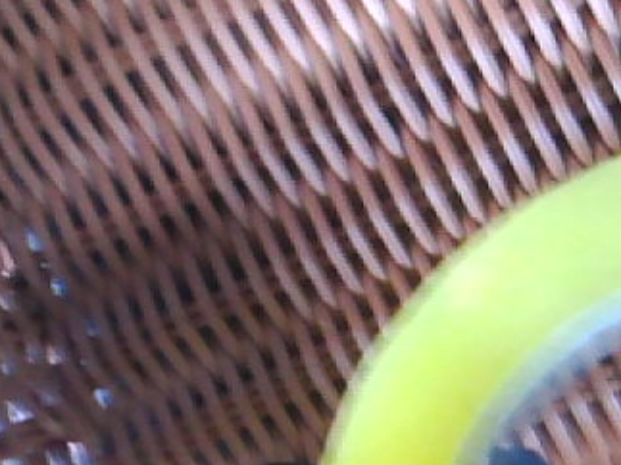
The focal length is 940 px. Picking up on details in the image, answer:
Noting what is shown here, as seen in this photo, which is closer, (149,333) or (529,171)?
(529,171)

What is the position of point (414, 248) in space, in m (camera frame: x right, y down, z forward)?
(0.019, 0.003, 0.175)

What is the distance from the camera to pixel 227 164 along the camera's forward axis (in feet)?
0.612

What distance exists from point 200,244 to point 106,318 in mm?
26

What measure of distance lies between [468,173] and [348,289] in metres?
0.032

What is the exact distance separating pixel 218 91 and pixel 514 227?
0.099 meters

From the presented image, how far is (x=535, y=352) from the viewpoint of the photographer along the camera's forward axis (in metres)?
0.098

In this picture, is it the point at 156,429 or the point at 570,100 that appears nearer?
the point at 570,100

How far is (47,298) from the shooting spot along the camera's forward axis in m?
0.200

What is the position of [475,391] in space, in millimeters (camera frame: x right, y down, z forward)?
(18, 17, 99)

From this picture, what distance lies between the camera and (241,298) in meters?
0.186

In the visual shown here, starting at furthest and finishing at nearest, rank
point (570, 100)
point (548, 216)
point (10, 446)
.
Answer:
point (10, 446) → point (570, 100) → point (548, 216)

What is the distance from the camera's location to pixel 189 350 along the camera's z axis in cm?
19.1

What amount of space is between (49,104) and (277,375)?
0.071 metres

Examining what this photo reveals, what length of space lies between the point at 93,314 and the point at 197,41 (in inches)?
2.30

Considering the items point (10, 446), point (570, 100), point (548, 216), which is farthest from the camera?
point (10, 446)

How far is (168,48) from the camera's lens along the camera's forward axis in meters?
0.189

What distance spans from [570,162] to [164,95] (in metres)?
0.079

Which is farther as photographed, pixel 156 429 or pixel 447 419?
pixel 156 429

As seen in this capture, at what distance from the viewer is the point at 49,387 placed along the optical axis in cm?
19.7

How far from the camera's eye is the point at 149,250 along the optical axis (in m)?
0.192

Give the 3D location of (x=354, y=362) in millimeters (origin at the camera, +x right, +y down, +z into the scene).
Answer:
(8, 25, 180)

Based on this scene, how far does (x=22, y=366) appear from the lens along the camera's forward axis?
7.73 inches
